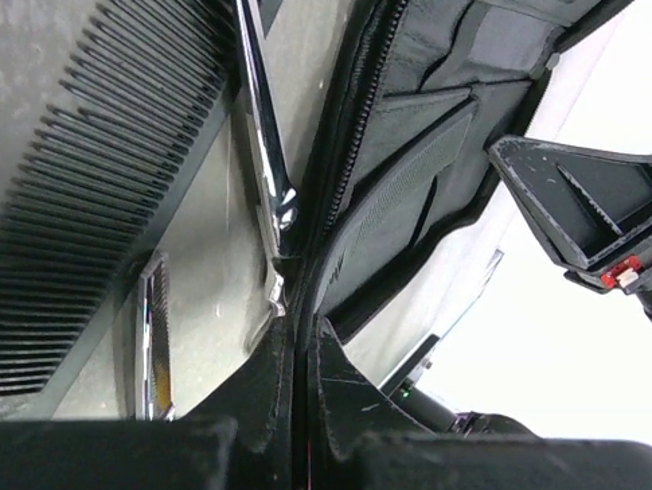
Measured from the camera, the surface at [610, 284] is 270 mm away.
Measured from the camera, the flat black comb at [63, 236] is 90 mm away.
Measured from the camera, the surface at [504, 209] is 521 mm away.
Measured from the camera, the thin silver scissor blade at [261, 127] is 111 mm away.
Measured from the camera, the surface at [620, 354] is 689 mm away.
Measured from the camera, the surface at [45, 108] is 76 mm away.
